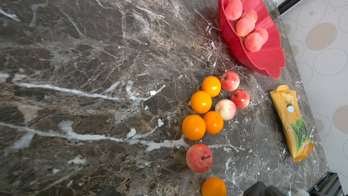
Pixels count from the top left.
Are the gripper fingertips closer than 50 mm to the stemmed pink-red fruit near (x=199, y=158)? Answer yes or no. Answer: No
What's the fingertip-to-target distance if the target is the single orange fruit near (x=213, y=191), in mm? Answer: roughly 112 mm
